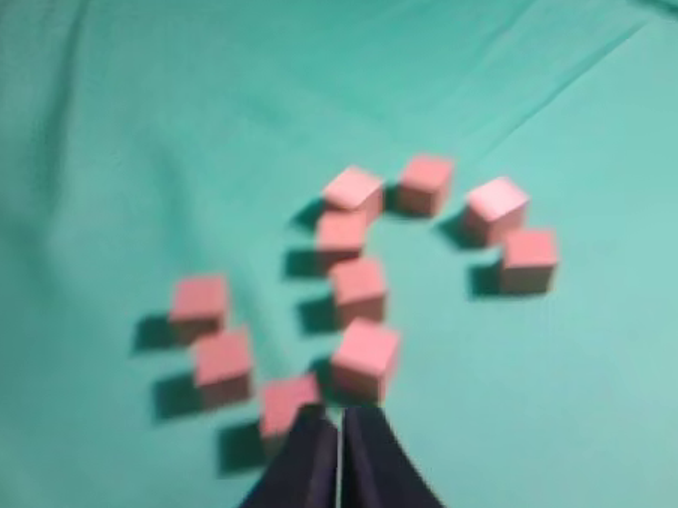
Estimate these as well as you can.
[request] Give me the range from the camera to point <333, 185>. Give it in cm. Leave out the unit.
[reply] 50.9
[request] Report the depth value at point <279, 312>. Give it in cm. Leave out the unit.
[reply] 46.5
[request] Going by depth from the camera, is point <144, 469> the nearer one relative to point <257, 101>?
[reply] Yes
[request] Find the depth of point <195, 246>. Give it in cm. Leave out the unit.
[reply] 51.3
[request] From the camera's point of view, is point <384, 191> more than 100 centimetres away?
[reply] No
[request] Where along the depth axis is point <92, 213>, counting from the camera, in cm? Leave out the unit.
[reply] 54.6
